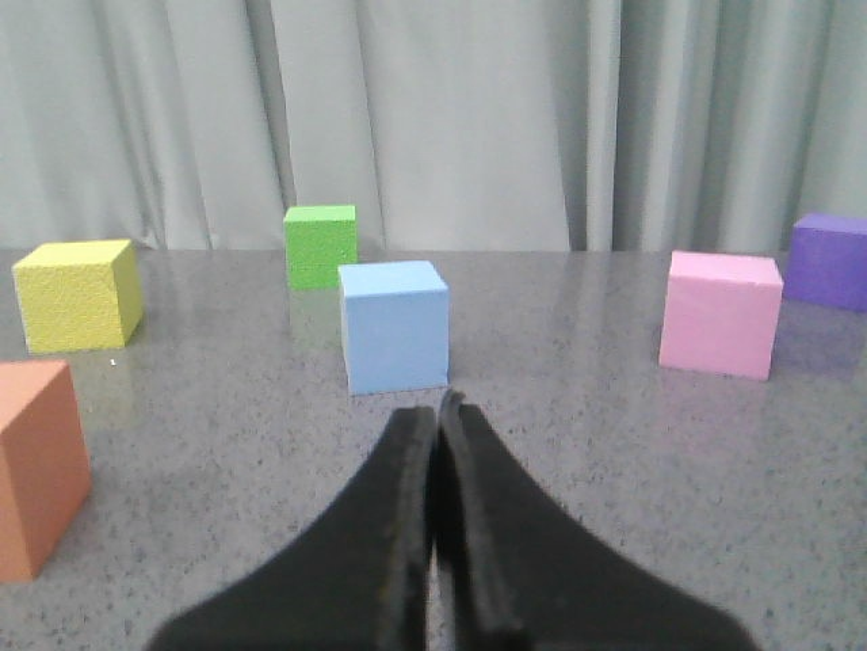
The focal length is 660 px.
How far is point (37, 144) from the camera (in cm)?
68.3
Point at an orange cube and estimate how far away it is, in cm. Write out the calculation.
Pixel: (44, 455)
Opposite edges: (45, 361), (45, 560)
Size in the image = 560 − 361 = 199 px
True size ≈ 8.0 cm
Distance = focal length × true size / size in the image = 660 × 8.0 / 199 = 26.5 cm
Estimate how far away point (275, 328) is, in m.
0.494
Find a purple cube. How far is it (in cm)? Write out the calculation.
Pixel: (827, 271)
Opposite edges: (824, 305), (836, 216)
Size in the image = √((836 − 824)² + (305 − 216)²) = 90 px
True size ≈ 7.5 cm
Distance = focal length × true size / size in the image = 660 × 7.5 / 90 = 55.0 cm
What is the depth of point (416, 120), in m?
0.677
